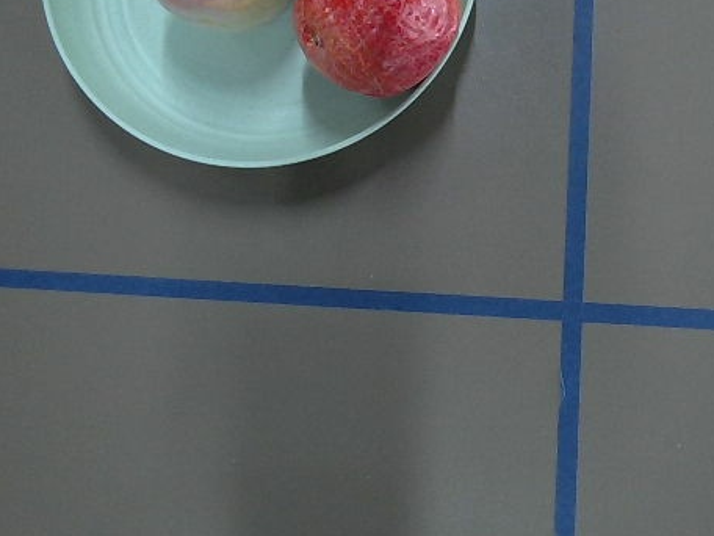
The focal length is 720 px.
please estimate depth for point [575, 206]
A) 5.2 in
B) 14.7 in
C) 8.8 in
B
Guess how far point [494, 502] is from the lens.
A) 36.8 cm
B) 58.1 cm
A
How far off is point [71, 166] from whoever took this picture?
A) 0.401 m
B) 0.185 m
A
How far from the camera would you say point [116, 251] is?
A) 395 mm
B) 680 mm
A
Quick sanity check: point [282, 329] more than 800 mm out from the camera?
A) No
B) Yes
A
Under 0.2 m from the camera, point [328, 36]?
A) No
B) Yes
A
